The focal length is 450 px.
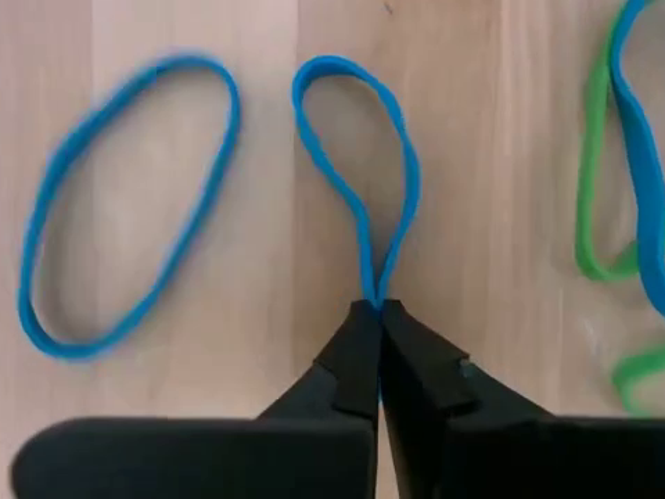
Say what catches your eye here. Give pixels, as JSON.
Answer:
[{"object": "blue rubber band", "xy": [362, 154]}]

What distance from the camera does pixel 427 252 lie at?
0.10 metres

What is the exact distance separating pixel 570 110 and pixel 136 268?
0.11 meters

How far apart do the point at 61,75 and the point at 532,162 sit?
107 mm

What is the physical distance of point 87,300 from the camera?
103mm

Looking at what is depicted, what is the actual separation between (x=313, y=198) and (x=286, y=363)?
39 mm

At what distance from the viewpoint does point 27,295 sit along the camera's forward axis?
0.10 meters

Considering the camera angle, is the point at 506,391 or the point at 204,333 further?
the point at 204,333

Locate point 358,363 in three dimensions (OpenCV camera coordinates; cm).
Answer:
(0.4, 1.9, 7.4)

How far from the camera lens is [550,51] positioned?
0.10 meters

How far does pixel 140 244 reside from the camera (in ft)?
0.34

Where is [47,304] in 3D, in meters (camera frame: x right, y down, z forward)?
(-0.065, 0.013, 0.103)

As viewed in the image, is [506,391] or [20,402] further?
[20,402]

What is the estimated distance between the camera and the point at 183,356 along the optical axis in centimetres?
10.6

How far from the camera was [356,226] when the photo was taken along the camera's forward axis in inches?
4.09

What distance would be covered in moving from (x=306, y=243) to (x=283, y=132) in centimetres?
2.5

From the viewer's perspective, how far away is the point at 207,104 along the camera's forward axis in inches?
3.92
